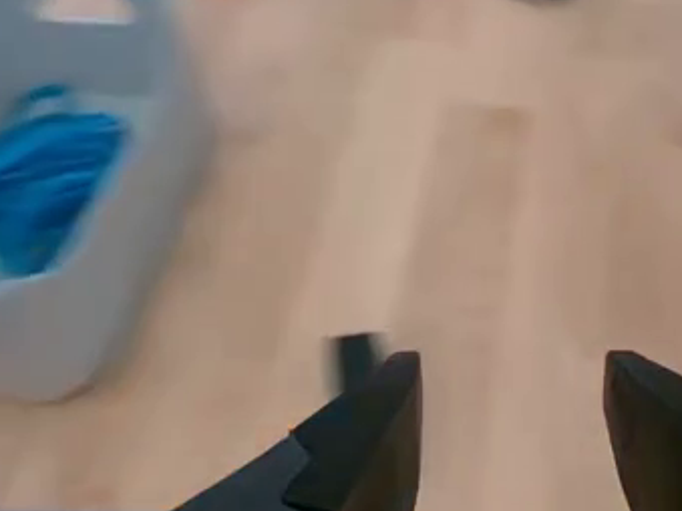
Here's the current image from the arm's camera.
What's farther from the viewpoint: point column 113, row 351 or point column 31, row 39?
point column 31, row 39

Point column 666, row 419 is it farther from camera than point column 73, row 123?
No

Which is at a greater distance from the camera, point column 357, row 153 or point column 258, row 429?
point column 357, row 153

